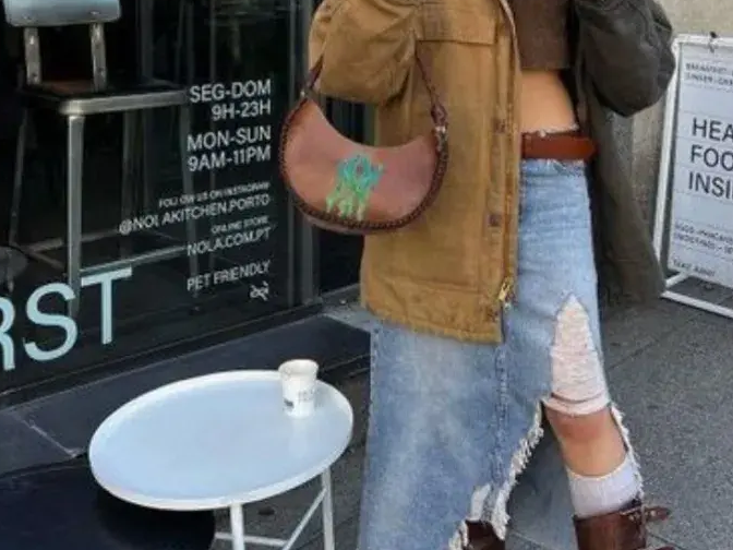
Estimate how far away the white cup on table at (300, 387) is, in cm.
252.0
